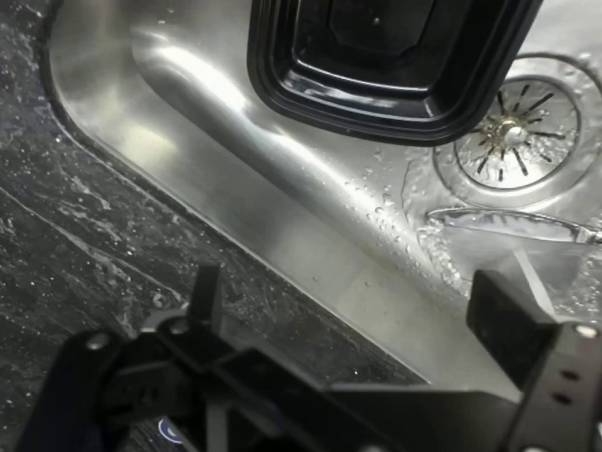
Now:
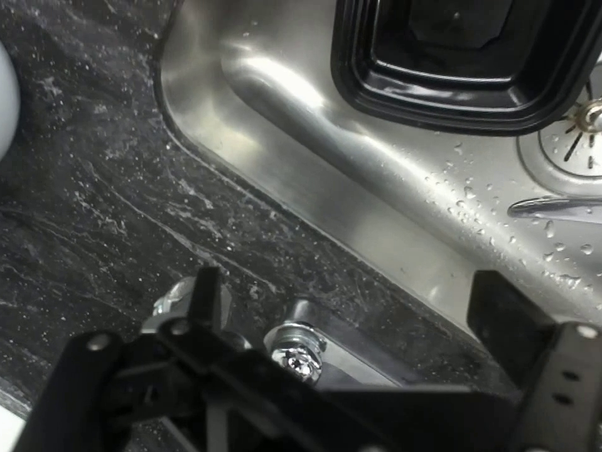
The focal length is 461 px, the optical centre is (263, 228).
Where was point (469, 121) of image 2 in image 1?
[385, 128]
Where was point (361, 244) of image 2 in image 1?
[275, 252]
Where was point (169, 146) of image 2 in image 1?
[59, 139]
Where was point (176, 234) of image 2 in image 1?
[70, 235]
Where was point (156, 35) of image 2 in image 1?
[39, 13]
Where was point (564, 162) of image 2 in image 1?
[477, 173]
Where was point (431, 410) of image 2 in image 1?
on the gripper
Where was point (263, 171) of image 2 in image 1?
[171, 171]
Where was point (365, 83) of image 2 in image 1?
[283, 83]
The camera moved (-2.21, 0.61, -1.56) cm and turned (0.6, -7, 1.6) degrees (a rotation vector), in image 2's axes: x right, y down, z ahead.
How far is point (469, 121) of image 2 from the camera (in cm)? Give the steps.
Same point in image 1: (385, 128)
Lens distortion: small
Corrected for the turn = (385, 128) rotated by (-0.6, 7, -1.6) degrees = (444, 125)
Parallax in x = 444 − 469 = -25 px
Pixels from centre = 444 − 263 = 181 px
Depth = (focal length × move right − pixels from centre × move ahead) / parallax = (461 × (-2.21) − 181 × (-1.56)) / (-25) = (-1018.81 − (-282.36)) / (-25) = -736.45 / (-25) = 29.5 cm
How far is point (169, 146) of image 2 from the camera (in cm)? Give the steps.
Same point in image 1: (59, 139)
Lens distortion: small
Corrected for the turn = (59, 139) rotated by (-0.6, 7, -1.6) degrees = (121, 153)
Parallax in x = 121 − 169 = -48 px
Pixels from centre = 121 − 263 = -142 px
Depth = (focal length × move right − pixels from centre × move ahead) / parallax = (461 × (-2.21) − (-142) × (-1.56)) / (-48) = (-1018.81 − 221.52) / (-48) = -1240.33 / (-48) = 25.8 cm
